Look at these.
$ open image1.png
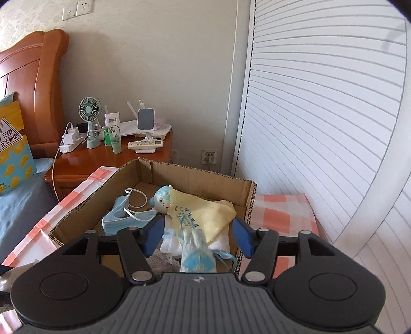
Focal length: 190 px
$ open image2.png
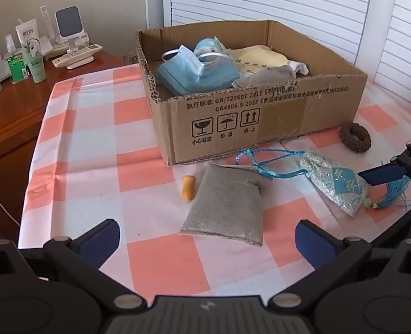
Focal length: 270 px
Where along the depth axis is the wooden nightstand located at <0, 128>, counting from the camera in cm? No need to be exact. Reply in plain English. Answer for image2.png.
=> 41 centimeters or so.
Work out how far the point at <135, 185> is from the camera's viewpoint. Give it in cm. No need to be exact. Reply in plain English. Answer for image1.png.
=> 40 centimeters from the camera.
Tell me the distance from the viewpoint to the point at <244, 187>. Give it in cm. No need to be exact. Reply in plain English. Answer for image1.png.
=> Its depth is about 35 centimeters.
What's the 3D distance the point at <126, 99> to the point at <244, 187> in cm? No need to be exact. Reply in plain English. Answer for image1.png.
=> I'd say 74 centimeters.
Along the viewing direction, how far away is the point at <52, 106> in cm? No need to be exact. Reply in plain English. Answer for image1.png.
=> Roughly 58 centimeters.
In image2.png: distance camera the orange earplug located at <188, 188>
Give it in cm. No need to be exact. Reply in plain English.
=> It's about 24 centimeters away.
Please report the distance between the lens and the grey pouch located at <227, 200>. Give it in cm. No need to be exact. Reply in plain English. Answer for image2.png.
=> Approximately 22 centimeters.
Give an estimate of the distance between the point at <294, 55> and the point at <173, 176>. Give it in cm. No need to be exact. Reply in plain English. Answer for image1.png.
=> That's roughly 45 centimeters.
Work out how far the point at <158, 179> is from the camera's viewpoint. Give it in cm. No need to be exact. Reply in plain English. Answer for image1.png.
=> About 40 centimeters.
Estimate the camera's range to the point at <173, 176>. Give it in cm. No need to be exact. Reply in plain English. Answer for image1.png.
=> I'd say 38 centimeters.
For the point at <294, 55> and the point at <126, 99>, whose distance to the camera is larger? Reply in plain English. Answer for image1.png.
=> The point at <126, 99> is further away.
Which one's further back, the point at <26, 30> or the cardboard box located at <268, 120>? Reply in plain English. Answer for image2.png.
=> It's the point at <26, 30>.
